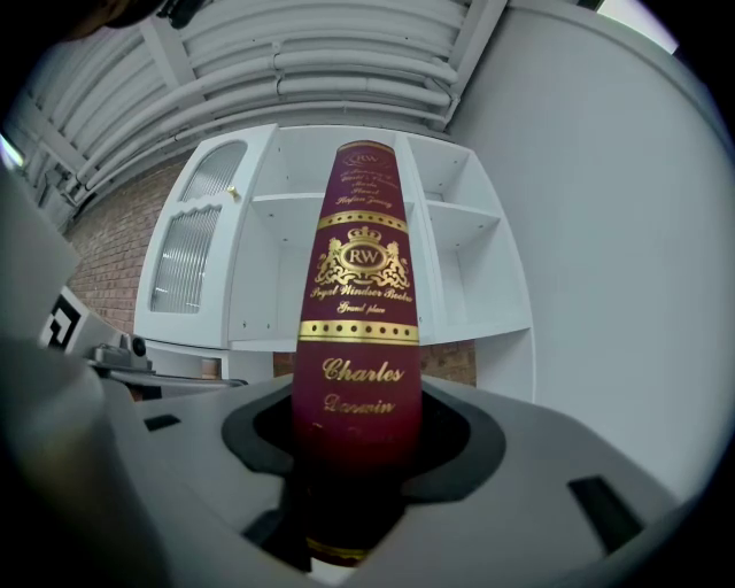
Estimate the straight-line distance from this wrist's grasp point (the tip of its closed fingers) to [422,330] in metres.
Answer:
0.29

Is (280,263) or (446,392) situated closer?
(446,392)

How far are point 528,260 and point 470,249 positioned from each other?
0.32 meters

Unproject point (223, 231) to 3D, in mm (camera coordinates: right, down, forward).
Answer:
(-294, -123, 283)

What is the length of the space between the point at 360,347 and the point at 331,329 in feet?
0.04

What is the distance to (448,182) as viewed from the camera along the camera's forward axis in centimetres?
62.9

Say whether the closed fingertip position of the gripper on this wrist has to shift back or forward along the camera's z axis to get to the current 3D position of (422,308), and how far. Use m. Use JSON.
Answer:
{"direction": "forward", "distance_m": 0.257}

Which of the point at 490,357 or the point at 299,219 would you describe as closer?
the point at 299,219

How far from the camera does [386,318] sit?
6.9 cm

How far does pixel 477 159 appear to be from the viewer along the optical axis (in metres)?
0.48

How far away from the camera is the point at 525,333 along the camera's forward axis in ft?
1.19

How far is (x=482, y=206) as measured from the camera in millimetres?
487

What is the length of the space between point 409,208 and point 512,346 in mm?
480

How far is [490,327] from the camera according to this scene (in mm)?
329

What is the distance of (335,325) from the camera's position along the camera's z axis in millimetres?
65

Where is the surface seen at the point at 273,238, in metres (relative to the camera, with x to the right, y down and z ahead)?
(-0.289, -0.164, 0.483)

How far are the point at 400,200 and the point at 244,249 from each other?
0.36 meters

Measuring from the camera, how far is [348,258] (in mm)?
74

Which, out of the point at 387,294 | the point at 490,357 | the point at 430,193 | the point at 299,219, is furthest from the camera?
the point at 430,193

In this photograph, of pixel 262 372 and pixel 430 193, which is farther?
pixel 430 193

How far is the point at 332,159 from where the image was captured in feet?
1.75

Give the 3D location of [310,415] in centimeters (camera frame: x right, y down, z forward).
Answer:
(-2.3, 4.9, 5.9)

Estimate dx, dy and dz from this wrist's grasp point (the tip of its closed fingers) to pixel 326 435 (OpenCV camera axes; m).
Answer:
(-0.009, 0.003, -0.051)

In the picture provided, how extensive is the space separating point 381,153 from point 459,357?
2.346ft

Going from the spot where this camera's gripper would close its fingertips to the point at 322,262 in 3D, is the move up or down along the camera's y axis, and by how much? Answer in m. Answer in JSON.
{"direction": "up", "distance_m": 0.066}

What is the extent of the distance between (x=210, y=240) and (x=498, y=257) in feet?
2.44

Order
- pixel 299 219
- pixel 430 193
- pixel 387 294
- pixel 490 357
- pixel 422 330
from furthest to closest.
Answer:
1. pixel 430 193
2. pixel 490 357
3. pixel 299 219
4. pixel 422 330
5. pixel 387 294
